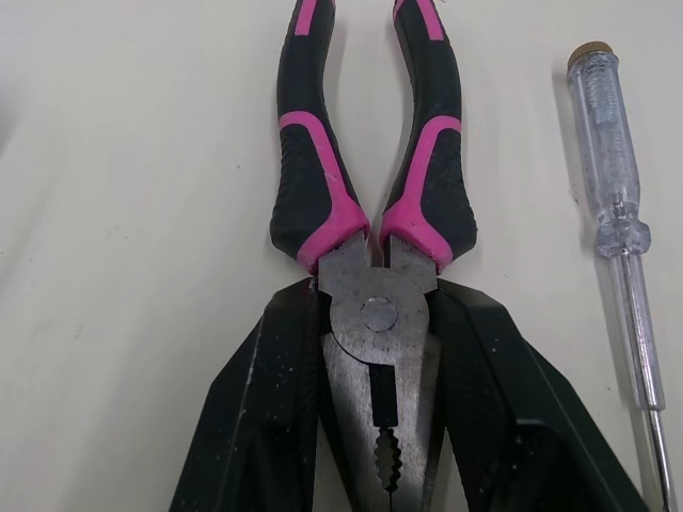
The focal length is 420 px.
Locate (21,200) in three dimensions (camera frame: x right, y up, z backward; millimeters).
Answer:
(-89, 17, -115)

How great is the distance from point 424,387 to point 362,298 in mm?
21

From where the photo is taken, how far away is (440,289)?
8.8 centimetres

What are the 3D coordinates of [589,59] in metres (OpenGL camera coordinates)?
(0.079, 0.063, -0.130)

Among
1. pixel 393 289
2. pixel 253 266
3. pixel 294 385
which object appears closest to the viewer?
pixel 294 385

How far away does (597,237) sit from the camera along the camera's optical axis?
113mm

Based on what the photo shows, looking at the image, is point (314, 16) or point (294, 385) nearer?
point (294, 385)

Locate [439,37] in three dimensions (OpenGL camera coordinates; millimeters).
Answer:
(29, 65, -121)

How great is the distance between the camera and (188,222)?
0.376ft

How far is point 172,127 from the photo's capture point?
0.420 feet

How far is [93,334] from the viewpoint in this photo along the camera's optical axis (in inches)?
3.98

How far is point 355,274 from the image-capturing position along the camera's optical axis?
9.0cm

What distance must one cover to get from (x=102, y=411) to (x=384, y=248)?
7.4 centimetres

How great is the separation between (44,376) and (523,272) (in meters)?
0.12

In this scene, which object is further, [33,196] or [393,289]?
[33,196]

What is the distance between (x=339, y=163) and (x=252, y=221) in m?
0.03

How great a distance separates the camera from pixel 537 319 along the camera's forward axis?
10.4cm

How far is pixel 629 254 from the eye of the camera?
108mm

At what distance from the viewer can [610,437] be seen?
0.09 metres

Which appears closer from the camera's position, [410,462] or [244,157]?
[410,462]

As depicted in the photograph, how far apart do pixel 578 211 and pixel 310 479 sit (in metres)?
0.10

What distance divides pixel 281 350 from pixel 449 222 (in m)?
0.05

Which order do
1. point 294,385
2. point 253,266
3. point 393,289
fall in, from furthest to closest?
point 253,266 > point 393,289 > point 294,385
